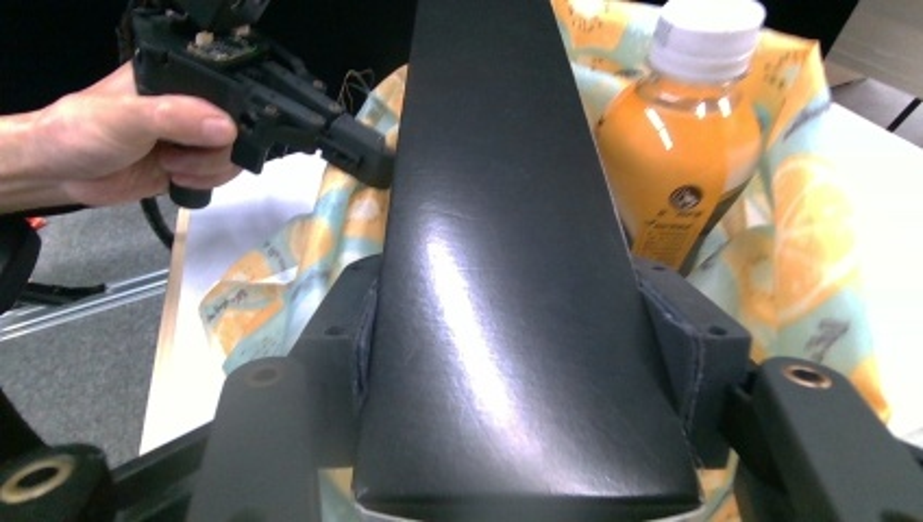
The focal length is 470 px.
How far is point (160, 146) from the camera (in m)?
0.260
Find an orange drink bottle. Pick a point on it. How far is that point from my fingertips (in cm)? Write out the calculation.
Where the fingertips would meet: pixel (498, 287), depth ≈ 11.2 cm
Orange drink bottle: pixel (678, 129), depth ≈ 16.0 cm
Ahead = object depth − fingertip depth = 16.0 − 11.2 = 4.8 cm
Right of the fingertips ≈ 6.5 cm
Down from the fingertips ≈ -5.1 cm
Total distance = √(ahead² + right² + down²) = √(4.8² + 6.5² + (-5.1)²) = 9.6 cm
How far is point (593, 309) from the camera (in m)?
0.084
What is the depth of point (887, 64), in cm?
124.4
